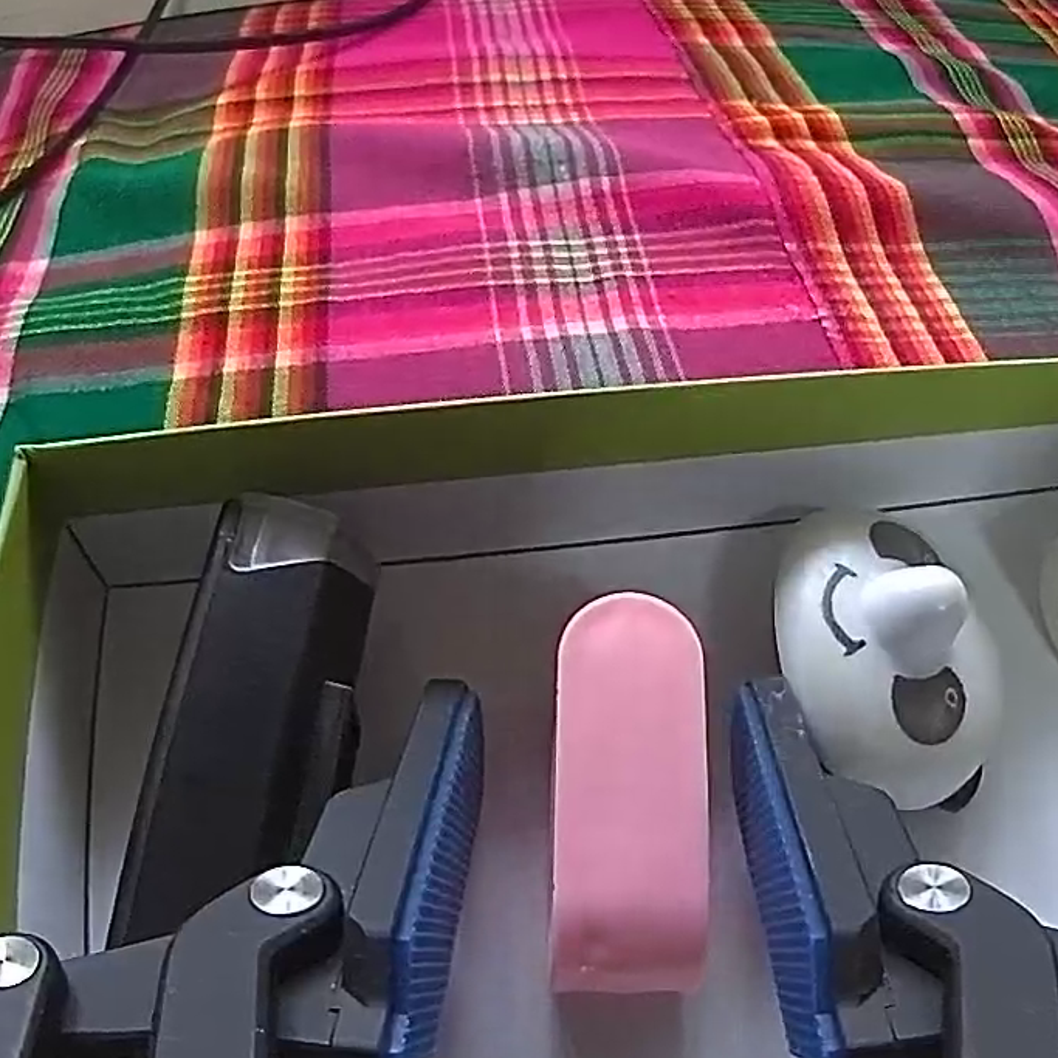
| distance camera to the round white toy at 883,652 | 12 cm. |
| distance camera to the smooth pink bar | 11 cm. |
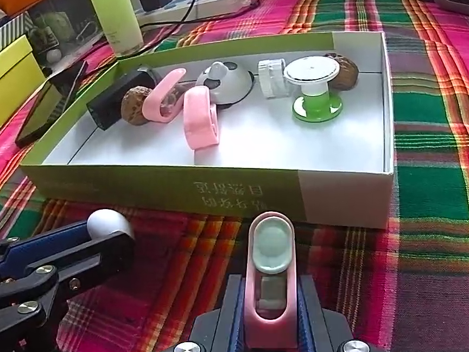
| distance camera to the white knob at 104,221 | 14 cm. |
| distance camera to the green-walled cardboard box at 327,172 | 13 cm. |
